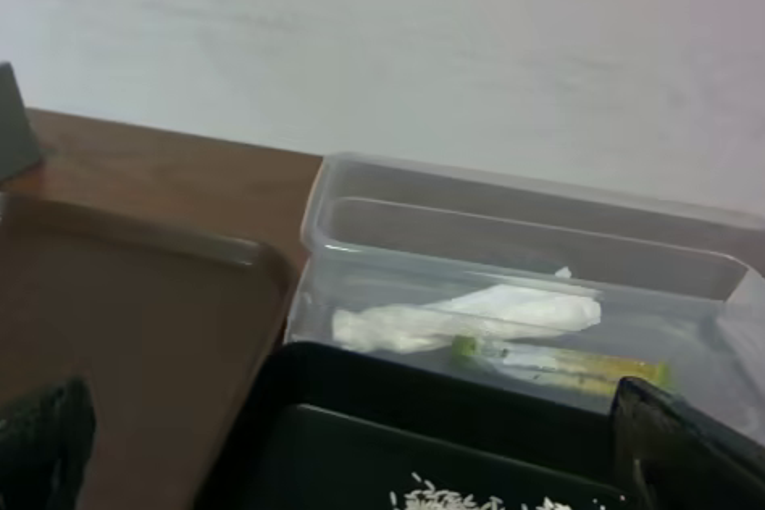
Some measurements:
The approach depth from the fingertips to the black tray at [349, 412] is about 15.8 cm.
Lining my fingers up with the black tray at [349, 412] takes a sideways move of 0.2 cm to the right.
